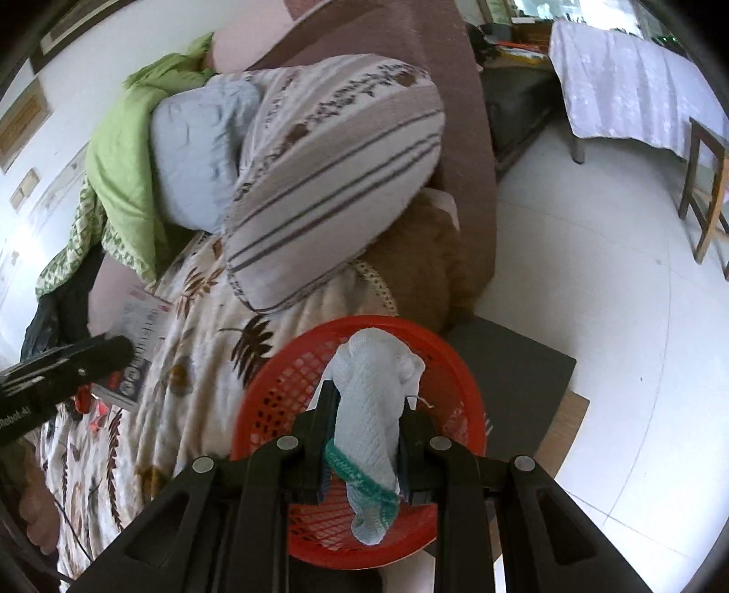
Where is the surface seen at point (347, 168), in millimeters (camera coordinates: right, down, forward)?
(-10, -124, 214)

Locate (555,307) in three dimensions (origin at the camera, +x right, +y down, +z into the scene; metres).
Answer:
(0.526, -0.020, 0.621)

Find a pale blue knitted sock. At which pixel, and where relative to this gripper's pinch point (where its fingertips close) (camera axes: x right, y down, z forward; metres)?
[374, 401], offset (0.003, -0.010, -0.044)

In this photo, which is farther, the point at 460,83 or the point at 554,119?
the point at 554,119

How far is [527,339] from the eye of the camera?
348mm

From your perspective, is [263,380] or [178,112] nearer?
[263,380]

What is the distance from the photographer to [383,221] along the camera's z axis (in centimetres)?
27.2

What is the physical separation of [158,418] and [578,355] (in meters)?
0.838

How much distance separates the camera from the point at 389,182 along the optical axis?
0.776ft

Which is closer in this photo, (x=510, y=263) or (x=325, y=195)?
(x=325, y=195)

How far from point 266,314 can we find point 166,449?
0.218m

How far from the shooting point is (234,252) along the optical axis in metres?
0.249

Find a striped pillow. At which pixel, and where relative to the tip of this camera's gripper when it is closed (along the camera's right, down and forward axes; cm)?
(333, 182), offset (-2.4, -14.9, 8.9)

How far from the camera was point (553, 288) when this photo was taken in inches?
25.64

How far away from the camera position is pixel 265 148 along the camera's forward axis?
250 mm

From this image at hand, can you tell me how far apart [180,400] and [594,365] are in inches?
32.27

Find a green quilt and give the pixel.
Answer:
(122,150)

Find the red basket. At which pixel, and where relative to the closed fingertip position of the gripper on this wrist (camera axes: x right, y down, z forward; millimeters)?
(273, 392), offset (-85, 38, 127)

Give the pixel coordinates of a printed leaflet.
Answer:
(137, 337)

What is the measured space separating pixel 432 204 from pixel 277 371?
0.275m

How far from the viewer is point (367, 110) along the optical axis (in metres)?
0.190

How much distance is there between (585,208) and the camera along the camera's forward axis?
0.755m
